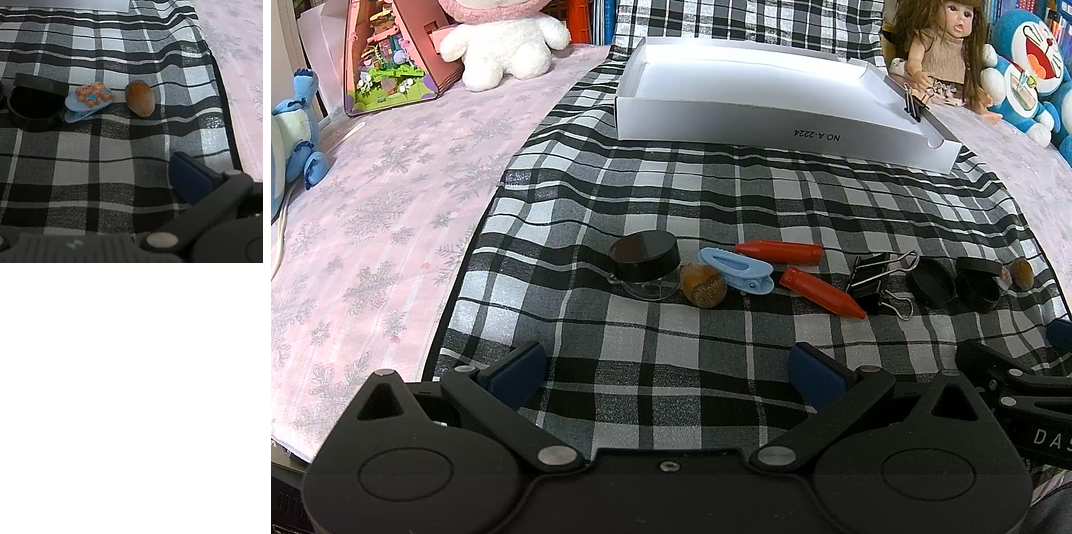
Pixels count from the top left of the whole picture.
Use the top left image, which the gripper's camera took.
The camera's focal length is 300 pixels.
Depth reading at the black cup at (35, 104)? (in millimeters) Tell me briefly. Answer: Somewhere near 168 mm.
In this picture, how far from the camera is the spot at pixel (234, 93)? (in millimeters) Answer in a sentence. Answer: It's about 221 mm away.
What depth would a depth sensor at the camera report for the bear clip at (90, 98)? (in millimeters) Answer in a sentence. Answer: The depth is 174 mm.
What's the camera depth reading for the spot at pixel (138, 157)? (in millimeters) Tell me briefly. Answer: 167 mm from the camera.
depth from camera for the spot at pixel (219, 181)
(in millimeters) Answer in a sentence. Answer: It's about 100 mm away.
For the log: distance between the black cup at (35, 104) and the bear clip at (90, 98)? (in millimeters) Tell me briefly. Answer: Somewhere around 32 mm.
